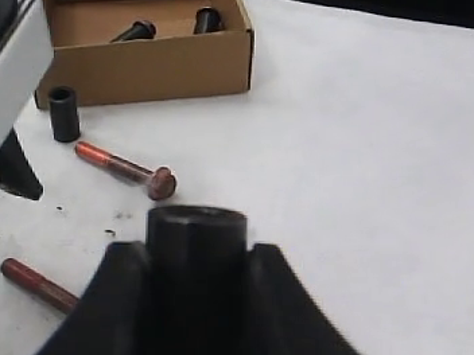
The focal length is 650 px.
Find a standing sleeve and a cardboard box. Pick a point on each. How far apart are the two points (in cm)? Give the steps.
Standing sleeve: pixel (65, 110), depth ≈ 41.0 cm
Cardboard box: pixel (146, 70), depth ≈ 44.3 cm
Offset in the image plane ≈ 5.6 cm
Depth offset = 44.3 − 41.0 = 3.3 cm
Distance = √(offset in the image plane² + depth offset²) = √(5.6² + 3.3²) = 6.5 cm
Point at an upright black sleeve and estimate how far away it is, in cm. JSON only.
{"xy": [194, 319], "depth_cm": 11.2}
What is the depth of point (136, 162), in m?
0.407
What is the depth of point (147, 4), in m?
0.569
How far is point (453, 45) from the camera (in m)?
0.528
